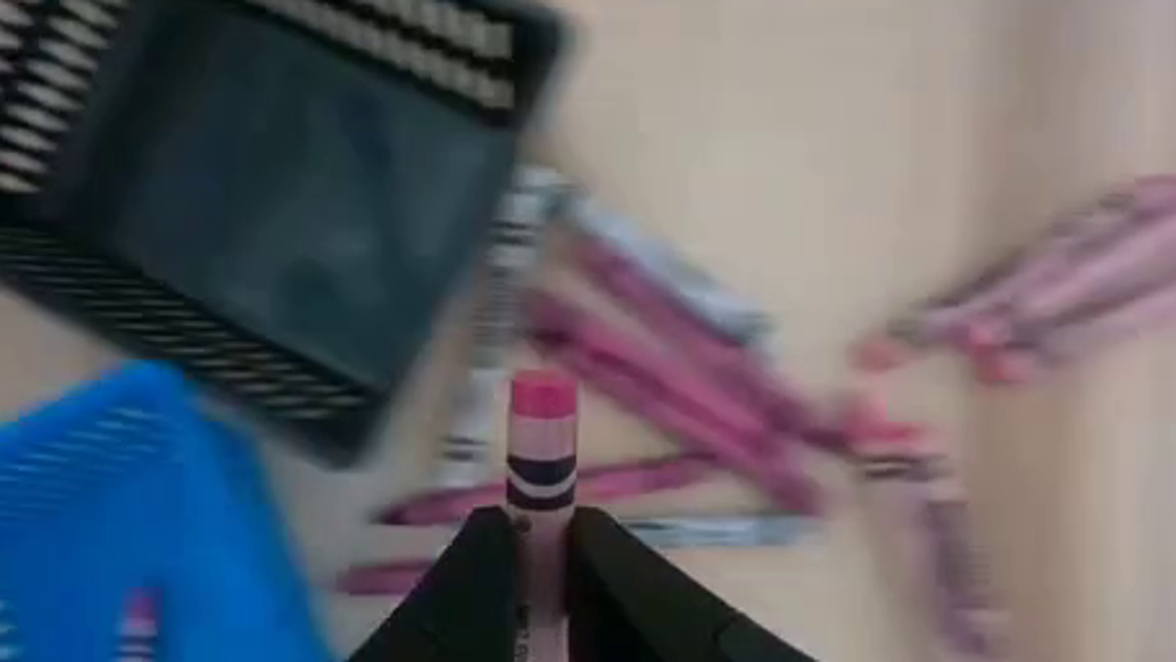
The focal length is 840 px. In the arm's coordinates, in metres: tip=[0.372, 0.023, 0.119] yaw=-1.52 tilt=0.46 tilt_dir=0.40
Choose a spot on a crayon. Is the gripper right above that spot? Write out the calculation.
Crayon: pixel (541, 402)
Spot straight below the gripper: (585, 499)
Error right in the picture ≈ -0.001 m
Error up in the picture ≈ 0.017 m
Picture right, in the arm's axes = (cos(yaw), sin(yaw)) = (cos(-1.52), sin(-1.52)) = (0.051, -0.999)
Picture up, in the arm's axes = (-sin(yaw), cos(yaw)) = (0.999, 0.051)
Move = error right × picture right + error up × picture up = -0.001 × (0.051, -0.999) + 0.017 × (0.999, 0.051) = (0.017, 0.002) m
Target = tip + move = (0.372, 0.023) + (0.017, 0.002) = (0.389, 0.025) m
Distance to move = √(0.017² + 0.002²) = 0.017 m
Lined up (within 0.02 m)? 0.017 < 0.02, so yes
